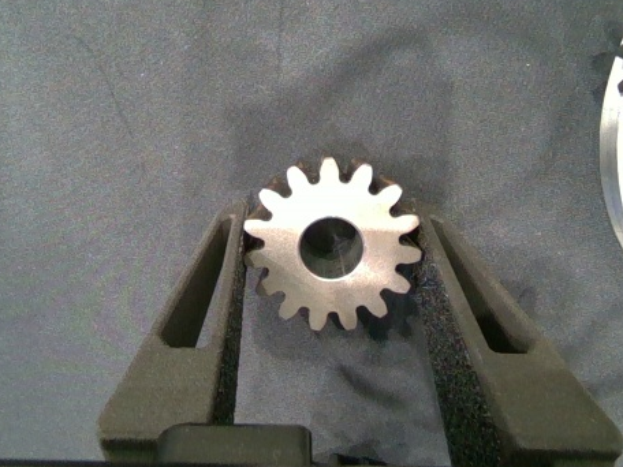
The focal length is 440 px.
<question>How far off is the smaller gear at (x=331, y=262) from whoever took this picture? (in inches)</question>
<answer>approx. 4.9 in</answer>
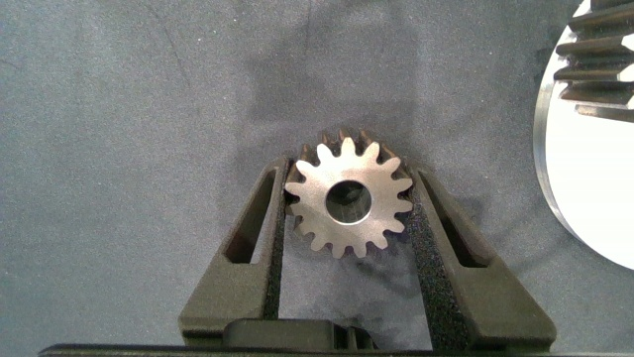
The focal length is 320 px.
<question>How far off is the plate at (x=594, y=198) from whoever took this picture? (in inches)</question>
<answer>approx. 4.7 in</answer>
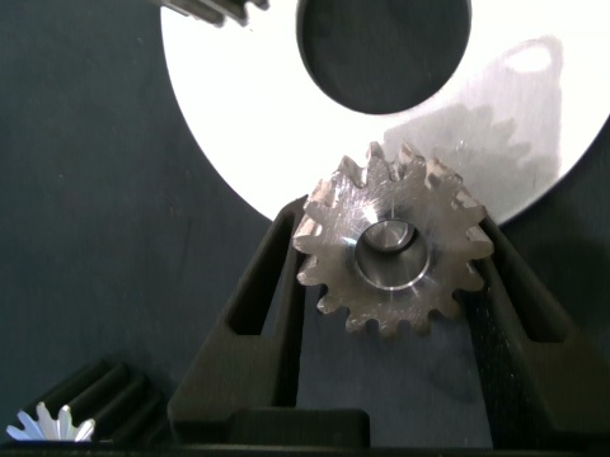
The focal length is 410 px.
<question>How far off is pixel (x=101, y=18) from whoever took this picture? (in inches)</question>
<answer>approx. 5.8 in</answer>
